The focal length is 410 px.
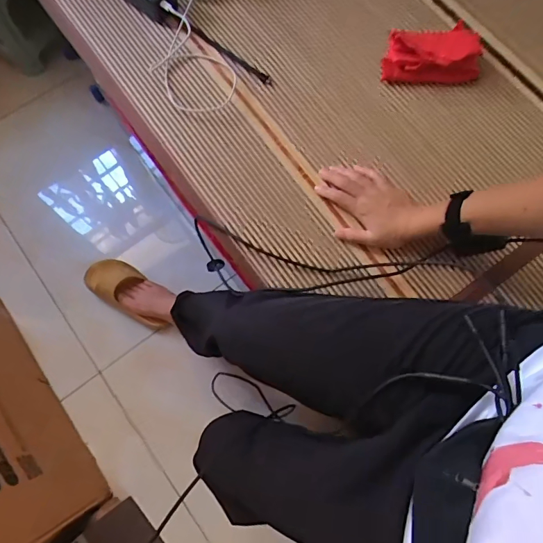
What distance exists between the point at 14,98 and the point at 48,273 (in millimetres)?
691

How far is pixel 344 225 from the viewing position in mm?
622

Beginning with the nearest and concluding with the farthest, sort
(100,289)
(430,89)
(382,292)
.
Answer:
1. (382,292)
2. (430,89)
3. (100,289)

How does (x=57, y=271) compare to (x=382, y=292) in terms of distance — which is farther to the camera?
(x=57, y=271)

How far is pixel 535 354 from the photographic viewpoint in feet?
1.479

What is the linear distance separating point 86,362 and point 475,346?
896 millimetres

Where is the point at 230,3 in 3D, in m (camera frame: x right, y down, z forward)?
(-0.081, -0.535, 0.825)

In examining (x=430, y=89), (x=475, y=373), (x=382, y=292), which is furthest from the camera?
(x=430, y=89)

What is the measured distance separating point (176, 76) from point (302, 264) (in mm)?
390

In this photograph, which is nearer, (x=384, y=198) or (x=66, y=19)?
(x=384, y=198)

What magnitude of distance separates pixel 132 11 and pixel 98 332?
0.716 meters

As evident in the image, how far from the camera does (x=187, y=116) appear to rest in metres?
0.678

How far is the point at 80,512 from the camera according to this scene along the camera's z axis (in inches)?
31.61

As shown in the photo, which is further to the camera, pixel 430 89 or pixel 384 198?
pixel 430 89

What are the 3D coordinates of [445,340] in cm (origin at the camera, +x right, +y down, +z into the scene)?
(20.5, 8.1, 48.6)

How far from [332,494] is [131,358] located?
0.666 meters

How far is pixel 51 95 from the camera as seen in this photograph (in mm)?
1357

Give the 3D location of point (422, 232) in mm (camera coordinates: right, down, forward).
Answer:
(212, -54, 578)

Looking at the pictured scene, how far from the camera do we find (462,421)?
45.0 centimetres

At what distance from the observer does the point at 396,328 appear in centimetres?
51.2

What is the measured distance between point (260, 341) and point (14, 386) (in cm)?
67.7

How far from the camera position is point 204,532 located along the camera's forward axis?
0.950 metres

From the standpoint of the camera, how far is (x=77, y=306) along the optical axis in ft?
3.464
